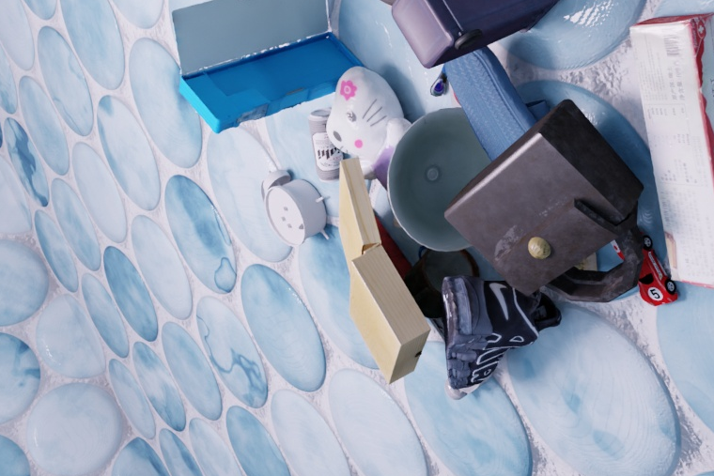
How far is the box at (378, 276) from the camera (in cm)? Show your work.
Opposite edges: (339, 177), (418, 361)
Real size ≈ 27.2 cm
Size in the image = √((418 − 339)² + (361 − 177)²) = 200 px
Focal length ≈ 860 px
Distance from the camera = focal length × real size ÷ size in the image = 860 × 27.2 ÷ 200 = 117.0 cm
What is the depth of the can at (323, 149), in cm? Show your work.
Opposite edges: (320, 109), (333, 180)
Real size ≈ 11.0 cm
Size in the image = √((333 − 320)² + (180 − 109)²) = 72 px
Distance from the camera = focal length × real size ÷ size in the image = 860 × 11.0 ÷ 72 = 131.4 cm
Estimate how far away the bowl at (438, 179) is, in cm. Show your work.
Opposite edges: (441, 108), (441, 252)
Real size ≈ 17.5 cm
Size in the image = 252 − 108 = 144 px
Distance from the camera = focal length × real size ÷ size in the image = 860 × 17.5 ÷ 144 = 104.5 cm
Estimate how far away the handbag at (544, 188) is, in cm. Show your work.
Opposite edges: (501, 153), (626, 293)
Real size ≈ 20.3 cm
Size in the image = √((626 − 501)² + (293 − 153)²) = 188 px
Distance from the camera = focal length × real size ÷ size in the image = 860 × 20.3 ÷ 188 = 92.9 cm
